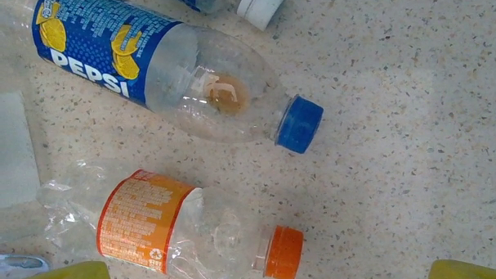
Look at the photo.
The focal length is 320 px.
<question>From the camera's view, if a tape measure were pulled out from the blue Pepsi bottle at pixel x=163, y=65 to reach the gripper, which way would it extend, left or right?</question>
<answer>right</answer>
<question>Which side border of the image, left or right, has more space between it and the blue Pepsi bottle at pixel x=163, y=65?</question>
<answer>right</answer>
